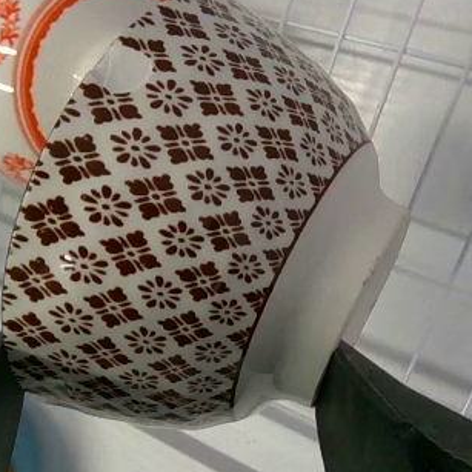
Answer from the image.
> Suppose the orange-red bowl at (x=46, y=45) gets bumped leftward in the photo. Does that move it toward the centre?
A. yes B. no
B
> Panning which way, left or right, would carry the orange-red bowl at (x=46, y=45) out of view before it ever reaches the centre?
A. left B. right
B
